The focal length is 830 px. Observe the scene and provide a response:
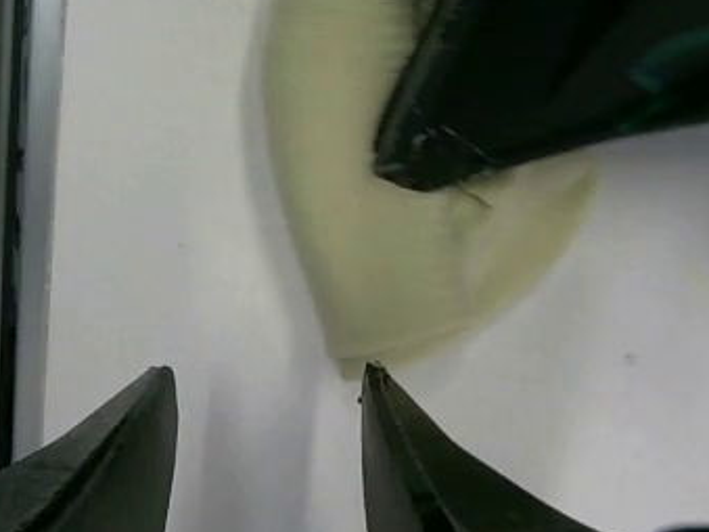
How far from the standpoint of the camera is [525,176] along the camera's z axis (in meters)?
0.175

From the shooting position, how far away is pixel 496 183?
0.564 feet

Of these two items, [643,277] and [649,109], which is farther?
[643,277]

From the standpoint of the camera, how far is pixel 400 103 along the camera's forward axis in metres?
0.150

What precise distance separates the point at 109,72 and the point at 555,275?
0.109 meters

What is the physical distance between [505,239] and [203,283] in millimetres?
67

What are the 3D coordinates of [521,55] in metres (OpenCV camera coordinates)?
(0.027, -0.034, 0.137)

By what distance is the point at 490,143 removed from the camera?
151 millimetres

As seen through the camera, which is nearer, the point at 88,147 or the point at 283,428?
the point at 88,147

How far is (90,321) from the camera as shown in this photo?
185 millimetres

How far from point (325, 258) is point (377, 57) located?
3.9 centimetres

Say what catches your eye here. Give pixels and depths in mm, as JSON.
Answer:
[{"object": "sock", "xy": [341, 166], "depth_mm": 159}]

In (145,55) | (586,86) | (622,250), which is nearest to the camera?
(586,86)

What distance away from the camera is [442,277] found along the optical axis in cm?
17.1

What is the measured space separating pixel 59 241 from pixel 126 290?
0.060 ft

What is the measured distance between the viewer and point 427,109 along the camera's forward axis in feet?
0.485

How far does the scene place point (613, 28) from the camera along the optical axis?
130 mm

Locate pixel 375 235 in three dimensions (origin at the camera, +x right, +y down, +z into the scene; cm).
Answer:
(0.4, -0.6, 16.4)
